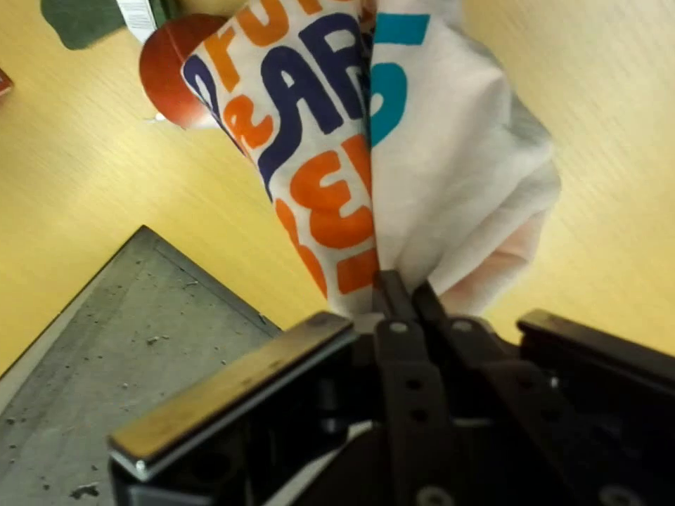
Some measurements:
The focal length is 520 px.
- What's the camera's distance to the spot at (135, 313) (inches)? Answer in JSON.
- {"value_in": 17.6}
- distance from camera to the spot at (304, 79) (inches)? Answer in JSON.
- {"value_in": 7.1}
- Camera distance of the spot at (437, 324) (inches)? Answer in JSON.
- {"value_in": 5.2}
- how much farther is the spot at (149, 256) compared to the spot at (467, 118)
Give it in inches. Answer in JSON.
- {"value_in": 13.2}
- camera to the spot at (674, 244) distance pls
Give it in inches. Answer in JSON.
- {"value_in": 18.0}
